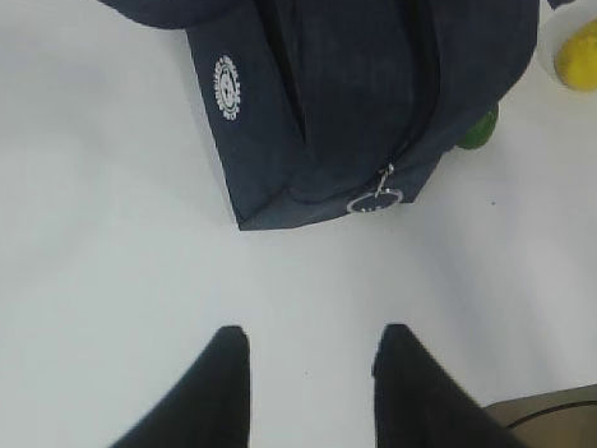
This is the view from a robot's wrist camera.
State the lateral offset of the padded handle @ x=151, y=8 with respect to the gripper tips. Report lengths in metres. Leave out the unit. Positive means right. -0.072
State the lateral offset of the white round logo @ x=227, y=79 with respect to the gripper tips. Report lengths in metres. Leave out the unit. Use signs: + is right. -0.047
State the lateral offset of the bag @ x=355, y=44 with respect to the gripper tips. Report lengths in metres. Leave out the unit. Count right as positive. +0.018
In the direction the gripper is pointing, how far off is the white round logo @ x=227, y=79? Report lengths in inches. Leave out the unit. 10.4
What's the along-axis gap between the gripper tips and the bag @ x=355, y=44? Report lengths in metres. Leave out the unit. 0.160
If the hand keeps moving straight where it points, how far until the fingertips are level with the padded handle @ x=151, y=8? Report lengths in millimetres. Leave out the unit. 197
